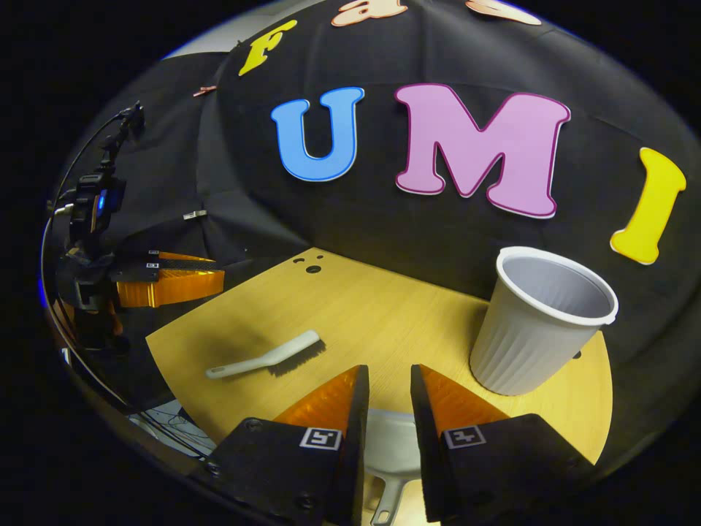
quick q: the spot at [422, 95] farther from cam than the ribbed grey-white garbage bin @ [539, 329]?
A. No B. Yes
B. Yes
